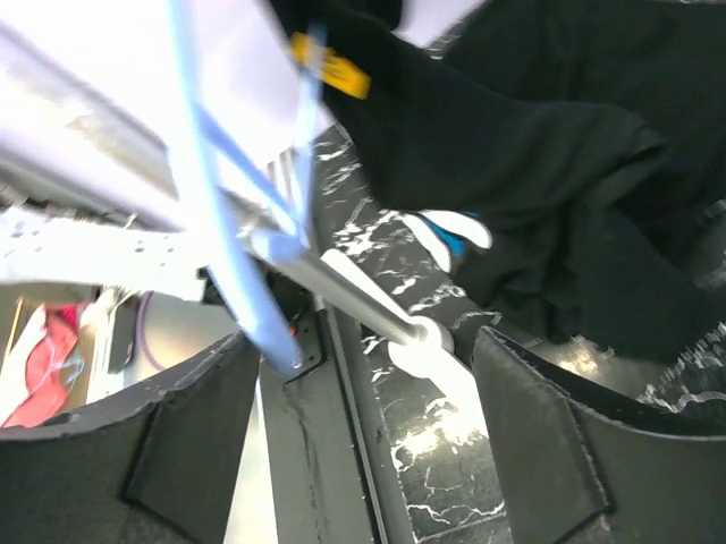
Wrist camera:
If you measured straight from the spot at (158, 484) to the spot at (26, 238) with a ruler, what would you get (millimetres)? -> That's roughly 439mm.
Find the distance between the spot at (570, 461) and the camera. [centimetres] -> 7.7cm from the camera.
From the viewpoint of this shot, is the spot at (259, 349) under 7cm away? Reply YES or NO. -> NO
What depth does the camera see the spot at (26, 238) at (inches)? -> Maybe 16.1in.
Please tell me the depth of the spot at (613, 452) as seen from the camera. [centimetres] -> I'd estimate 6.3cm.
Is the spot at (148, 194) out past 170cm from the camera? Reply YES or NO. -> NO
